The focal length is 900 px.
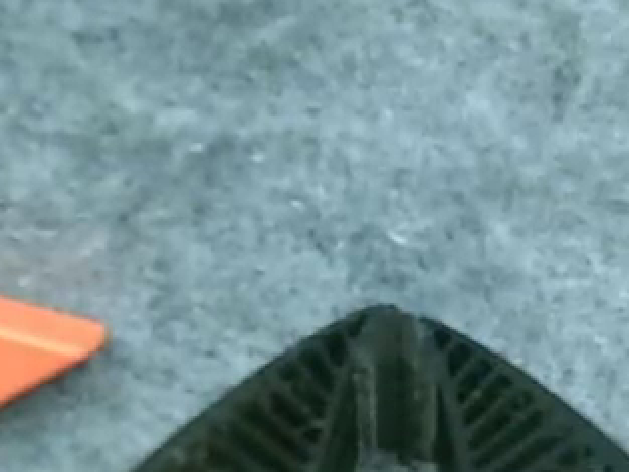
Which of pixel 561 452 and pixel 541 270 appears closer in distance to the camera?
pixel 561 452

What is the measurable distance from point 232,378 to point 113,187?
0.095ft

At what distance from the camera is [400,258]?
115mm

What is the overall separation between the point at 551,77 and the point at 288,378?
0.047 meters

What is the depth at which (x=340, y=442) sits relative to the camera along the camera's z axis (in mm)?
100

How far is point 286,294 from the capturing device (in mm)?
119

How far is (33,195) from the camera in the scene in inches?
4.74

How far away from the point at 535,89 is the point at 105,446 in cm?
7.3

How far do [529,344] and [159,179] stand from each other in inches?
2.02

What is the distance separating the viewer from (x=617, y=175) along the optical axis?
108mm

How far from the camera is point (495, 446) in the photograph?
3.71 inches

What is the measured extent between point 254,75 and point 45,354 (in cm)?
4.1

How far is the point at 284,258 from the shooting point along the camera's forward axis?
0.118m

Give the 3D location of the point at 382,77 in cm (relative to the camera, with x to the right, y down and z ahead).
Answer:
(0.8, -1.9, 10.9)

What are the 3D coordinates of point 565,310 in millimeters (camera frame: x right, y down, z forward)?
(32, 10, 114)

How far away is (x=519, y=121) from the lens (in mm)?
108

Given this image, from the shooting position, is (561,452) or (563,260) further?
(563,260)

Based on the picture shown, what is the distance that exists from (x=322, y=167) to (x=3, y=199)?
1.57 inches

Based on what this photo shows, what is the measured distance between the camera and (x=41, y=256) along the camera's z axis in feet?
0.401

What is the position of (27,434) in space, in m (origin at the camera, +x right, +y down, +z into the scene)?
(-0.037, 0.026, 0.130)

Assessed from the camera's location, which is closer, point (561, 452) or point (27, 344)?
point (561, 452)
